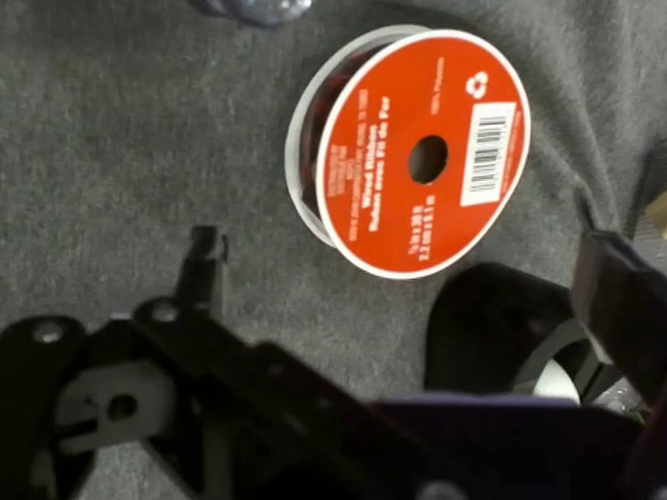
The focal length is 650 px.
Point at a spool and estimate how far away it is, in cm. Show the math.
Position in the image: (409, 128)
Endpoints: (333, 246), (483, 41)
Size in the image = sqrt((483 - 333)^2 + (246 - 41)^2) = 254 px
True size ≈ 9.6 cm
Depth = focal length * true size / size in the image = 650 * 9.6 / 254 = 24.6 cm
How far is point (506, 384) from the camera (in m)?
0.27
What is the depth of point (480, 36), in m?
0.27
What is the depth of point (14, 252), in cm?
22.2
